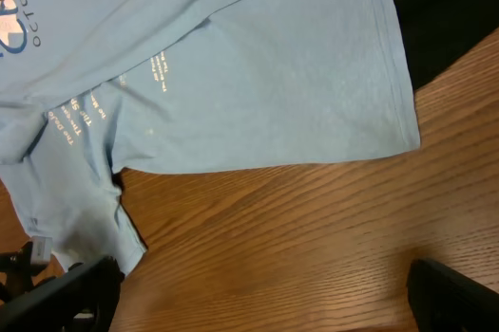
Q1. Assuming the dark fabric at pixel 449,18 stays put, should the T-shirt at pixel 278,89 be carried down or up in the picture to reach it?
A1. up

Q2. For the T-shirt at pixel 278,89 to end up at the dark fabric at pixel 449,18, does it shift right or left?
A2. right

